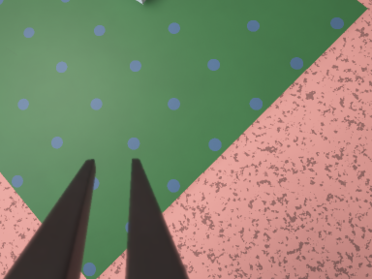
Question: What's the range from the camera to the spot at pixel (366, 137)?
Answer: Its depth is about 23.7 cm.

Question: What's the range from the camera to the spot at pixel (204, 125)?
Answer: Its depth is about 23.4 cm.

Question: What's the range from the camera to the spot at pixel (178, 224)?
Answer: Its depth is about 23.3 cm.

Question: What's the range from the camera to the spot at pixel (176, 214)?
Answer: Its depth is about 23.3 cm.

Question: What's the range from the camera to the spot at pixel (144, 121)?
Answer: Its depth is about 23.3 cm.

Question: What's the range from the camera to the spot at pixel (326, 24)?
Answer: Its depth is about 23.8 cm.

